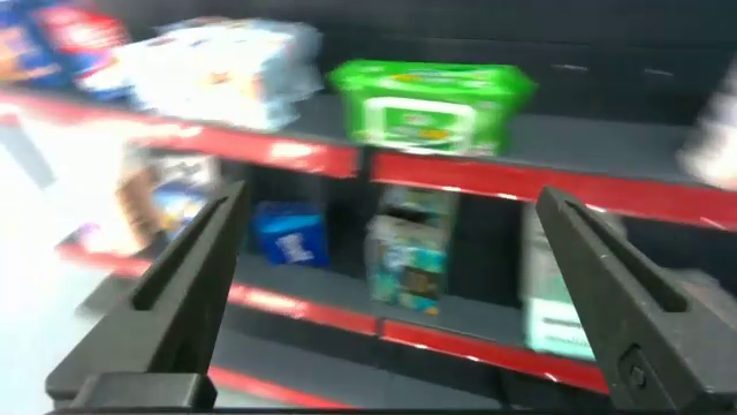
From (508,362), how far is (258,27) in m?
0.70

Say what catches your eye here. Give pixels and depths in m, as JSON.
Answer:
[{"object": "green wipes pack", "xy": [432, 103], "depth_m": 0.429}]

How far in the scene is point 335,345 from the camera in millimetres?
1099

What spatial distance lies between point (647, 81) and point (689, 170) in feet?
0.85

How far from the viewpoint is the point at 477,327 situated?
2.386ft

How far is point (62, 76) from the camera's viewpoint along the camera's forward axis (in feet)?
2.36

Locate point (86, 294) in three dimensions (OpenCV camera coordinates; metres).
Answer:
(-1.189, 0.343, 1.596)

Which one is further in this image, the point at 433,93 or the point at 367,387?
the point at 367,387

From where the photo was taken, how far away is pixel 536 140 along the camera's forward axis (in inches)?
19.69

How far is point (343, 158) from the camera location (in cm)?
51.1

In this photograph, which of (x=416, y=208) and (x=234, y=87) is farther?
(x=416, y=208)

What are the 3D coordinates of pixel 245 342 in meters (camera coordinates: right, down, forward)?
(-0.364, 0.381, 1.117)

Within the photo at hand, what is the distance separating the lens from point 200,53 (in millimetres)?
501

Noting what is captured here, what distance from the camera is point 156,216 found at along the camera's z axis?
962mm

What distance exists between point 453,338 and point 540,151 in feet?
1.30

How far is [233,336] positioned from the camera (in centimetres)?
113.7

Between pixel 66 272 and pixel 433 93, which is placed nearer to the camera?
pixel 433 93

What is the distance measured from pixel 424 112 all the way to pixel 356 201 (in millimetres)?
546
